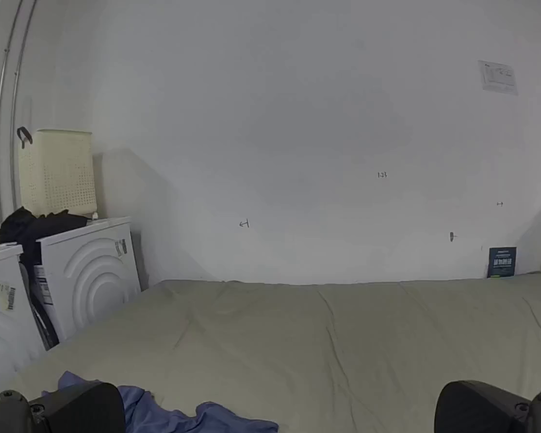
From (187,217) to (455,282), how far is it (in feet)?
4.265

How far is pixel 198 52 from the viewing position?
1266 millimetres

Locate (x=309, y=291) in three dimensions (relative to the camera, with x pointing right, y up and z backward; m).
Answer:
(0.154, -0.294, -1.043)

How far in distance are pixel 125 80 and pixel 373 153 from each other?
1.414 m

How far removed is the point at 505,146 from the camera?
982 mm

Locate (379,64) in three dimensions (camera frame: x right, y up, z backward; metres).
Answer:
(0.485, 0.711, -1.089)

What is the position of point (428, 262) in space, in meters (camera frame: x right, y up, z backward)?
(0.728, -0.199, -1.125)

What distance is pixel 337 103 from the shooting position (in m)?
1.152

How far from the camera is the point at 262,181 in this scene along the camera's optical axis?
4.135ft

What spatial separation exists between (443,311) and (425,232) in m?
0.466

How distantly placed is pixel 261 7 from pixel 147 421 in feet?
5.461

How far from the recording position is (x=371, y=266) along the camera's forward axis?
1184 mm

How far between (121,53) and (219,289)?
1510mm

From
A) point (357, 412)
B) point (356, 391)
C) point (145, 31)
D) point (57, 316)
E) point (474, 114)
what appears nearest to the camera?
point (357, 412)

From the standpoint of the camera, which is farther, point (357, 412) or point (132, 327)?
point (132, 327)

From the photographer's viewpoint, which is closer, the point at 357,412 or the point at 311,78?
the point at 357,412

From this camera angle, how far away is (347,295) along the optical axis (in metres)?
0.971

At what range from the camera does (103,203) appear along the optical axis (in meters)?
1.478

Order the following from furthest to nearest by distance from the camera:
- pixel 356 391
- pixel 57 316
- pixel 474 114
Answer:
pixel 474 114 > pixel 57 316 > pixel 356 391

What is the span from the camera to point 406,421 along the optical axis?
36.0cm

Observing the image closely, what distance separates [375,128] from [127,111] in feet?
4.292

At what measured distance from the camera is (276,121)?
4.002 feet

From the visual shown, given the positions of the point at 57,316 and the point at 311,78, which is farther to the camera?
the point at 311,78
